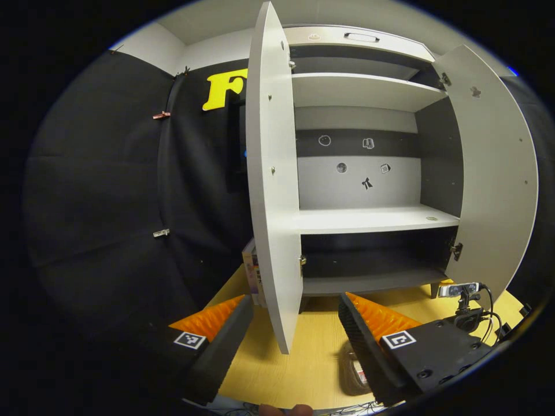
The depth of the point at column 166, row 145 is 820 mm.
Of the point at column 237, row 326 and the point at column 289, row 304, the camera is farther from the point at column 289, row 304.
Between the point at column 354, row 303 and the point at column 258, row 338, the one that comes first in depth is the point at column 354, row 303.
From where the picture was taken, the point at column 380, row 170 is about 608 mm away.
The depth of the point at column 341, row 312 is 122 mm.
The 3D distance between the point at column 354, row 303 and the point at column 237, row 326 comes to 89 mm.
